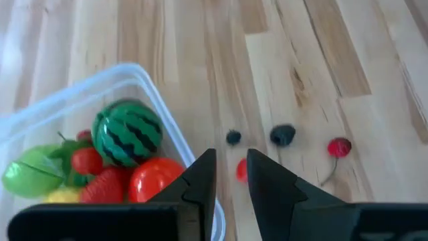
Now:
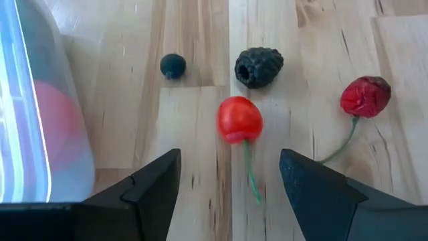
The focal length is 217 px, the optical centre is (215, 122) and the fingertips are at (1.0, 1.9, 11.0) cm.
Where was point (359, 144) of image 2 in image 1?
[340, 171]
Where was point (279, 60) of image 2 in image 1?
[293, 131]
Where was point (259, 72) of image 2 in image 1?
[286, 139]
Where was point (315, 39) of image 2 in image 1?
[308, 114]
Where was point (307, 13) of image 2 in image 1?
[301, 96]
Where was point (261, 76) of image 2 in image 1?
[286, 141]
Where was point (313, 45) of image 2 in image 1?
[308, 117]
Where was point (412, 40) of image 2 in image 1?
[358, 111]
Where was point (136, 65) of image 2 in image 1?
[208, 138]
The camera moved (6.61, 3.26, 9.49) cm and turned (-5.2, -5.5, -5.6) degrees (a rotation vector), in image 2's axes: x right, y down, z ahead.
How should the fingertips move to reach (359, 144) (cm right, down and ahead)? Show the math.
In image 1: (340, 171)
Lens distortion: small, but the point shifts too little to triangulate reliably
Depth by eye ≈ 11.8 cm
Right of the camera = (x - centre x) · depth / focal length = (359 - 215) · 11.8 / 217 = 7.8 cm
Down from the camera = (y - centre y) · depth / focal length = (144 - 122) · 11.8 / 217 = 1.2 cm
From the fingertips = (right, down, depth) - fingertips = (7.8, 1.2, 11.8) - (1.0, 1.9, 11.0) = (6.8, -0.7, 0.8) cm
If I closed now, would that point be between the fingertips? no
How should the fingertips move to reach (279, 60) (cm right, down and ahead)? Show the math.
In image 1: (293, 131)
Lens distortion: small
With the camera's turn undone = (293, 131) rotated by (5.2, 5.5, 5.6) degrees = (317, 120)
Parallax in y = 120 - 60 = 60 px
Pixels from centre = 120 - 122 = -2 px
Depth = (focal length · move down - pixels from centre · move ahead) / parallax = (217 · 3.26 - (-2) · 9.49) / 60 = (707.42 - (-18.98)) / 60 = 726.4 / 60 = 12.1 cm
Right of the camera = (x - centre x) · depth / focal length = (279 - 215) · 12.1 / 217 = 3.6 cm
Down from the camera = (y - centre y) · depth / focal length = (60 - 122) · 12.1 / 217 = -3.5 cm
From the fingertips = (right, down, depth) - fingertips = (3.6, -3.5, 12.1) - (1.0, 1.9, 11.0) = (2.6, -5.4, 1.1) cm
If I closed now, would that point be between the fingertips? no
